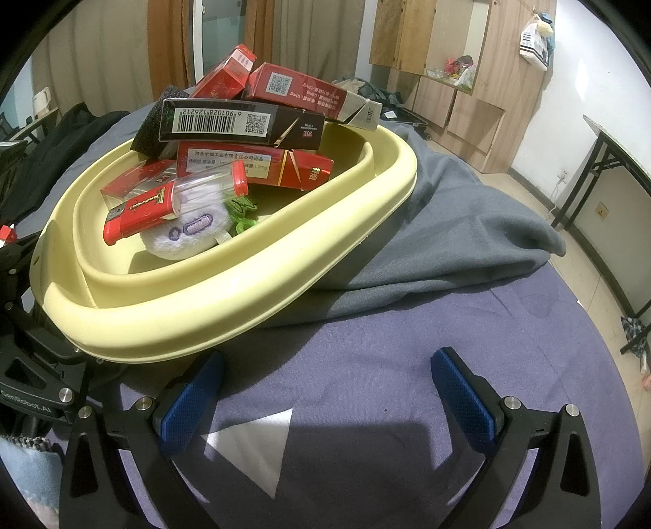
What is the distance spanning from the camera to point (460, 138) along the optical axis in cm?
142.4

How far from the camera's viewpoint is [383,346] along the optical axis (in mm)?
119

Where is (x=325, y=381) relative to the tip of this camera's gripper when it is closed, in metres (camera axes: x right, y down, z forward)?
(-0.002, 0.008, -0.023)

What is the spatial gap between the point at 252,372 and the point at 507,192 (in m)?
1.814

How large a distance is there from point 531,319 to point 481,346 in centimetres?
5.3

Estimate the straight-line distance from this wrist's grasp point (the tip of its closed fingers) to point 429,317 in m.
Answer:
0.057

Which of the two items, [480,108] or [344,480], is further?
[480,108]

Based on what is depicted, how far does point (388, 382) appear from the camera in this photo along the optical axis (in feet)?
0.353

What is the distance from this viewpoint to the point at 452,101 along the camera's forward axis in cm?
130.8

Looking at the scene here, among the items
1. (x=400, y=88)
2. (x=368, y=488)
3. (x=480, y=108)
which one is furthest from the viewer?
(x=400, y=88)

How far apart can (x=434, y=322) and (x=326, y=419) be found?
2.98 inches

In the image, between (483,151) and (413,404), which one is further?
(483,151)

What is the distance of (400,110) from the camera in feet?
5.169

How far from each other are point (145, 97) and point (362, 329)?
61.74 inches

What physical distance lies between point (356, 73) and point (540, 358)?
8.079 ft

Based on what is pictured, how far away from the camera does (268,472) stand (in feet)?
0.261

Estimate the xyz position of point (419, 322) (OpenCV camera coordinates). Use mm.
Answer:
(49, 22, 128)

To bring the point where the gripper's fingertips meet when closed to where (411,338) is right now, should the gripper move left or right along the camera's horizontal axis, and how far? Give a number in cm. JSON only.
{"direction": "right", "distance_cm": 4.2}

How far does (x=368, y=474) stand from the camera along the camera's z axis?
0.266 ft

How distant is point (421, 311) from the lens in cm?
13.2

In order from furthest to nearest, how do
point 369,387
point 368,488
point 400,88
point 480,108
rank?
point 400,88 → point 480,108 → point 369,387 → point 368,488

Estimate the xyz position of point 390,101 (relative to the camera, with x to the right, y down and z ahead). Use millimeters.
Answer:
(480, -1351, 1541)

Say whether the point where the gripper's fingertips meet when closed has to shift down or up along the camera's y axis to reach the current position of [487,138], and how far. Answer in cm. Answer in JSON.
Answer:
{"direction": "up", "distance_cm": 96.5}

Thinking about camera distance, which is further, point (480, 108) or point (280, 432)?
point (480, 108)

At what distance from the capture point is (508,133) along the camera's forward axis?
117.7 centimetres

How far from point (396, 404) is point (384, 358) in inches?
0.91

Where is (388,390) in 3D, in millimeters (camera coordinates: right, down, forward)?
(28, 50, 105)
